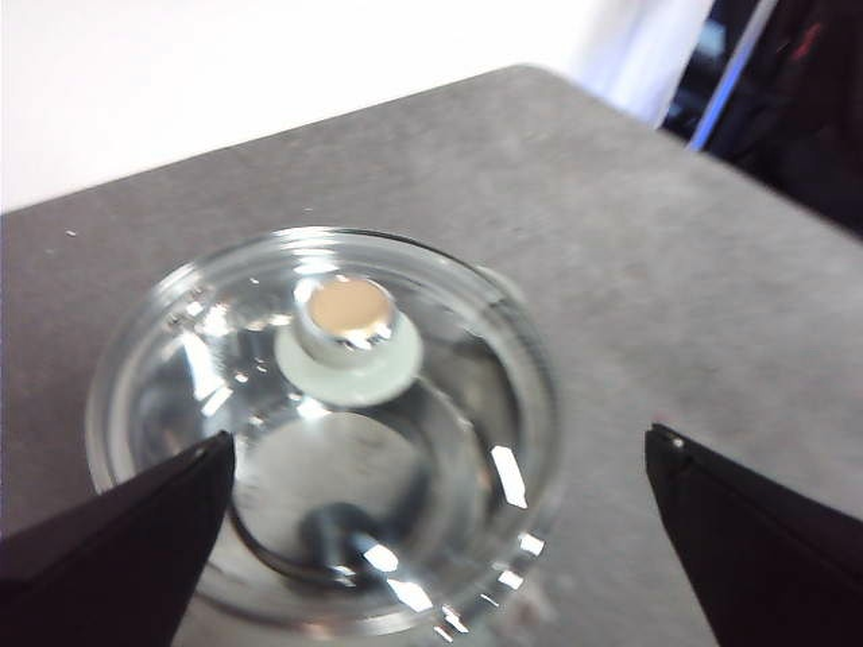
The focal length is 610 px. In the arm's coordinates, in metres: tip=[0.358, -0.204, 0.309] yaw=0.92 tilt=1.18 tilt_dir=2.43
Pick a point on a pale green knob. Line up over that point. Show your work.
Pale green knob: pixel (348, 320)
Going straight down, the gripper lands: below the picture
Gap right in the picture ≈ -0.032 m
Gap up in the picture ≈ 0.136 m
Picture right, in the arm's axes = (cos(yaw), sin(yaw)) = (cos(0.92), sin(0.92)) = (0.606, 0.796)
Picture up, in the arm's axes = (-sin(yaw), cos(yaw)) = (-0.796, 0.606)
Move = gap right × picture right + gap up × picture up = -0.032 × (0.606, 0.796) + 0.136 × (-0.796, 0.606) = (-0.128, 0.057) m
New position = tip + move = (0.358, -0.204) + (-0.128, 0.057) = (0.230, -0.147) m
Distance to move = √((-0.128)² + 0.057²) = 0.140 m
Lined up to begin with (within 0.02 m)? 0.140 ≥ 0.02, so no
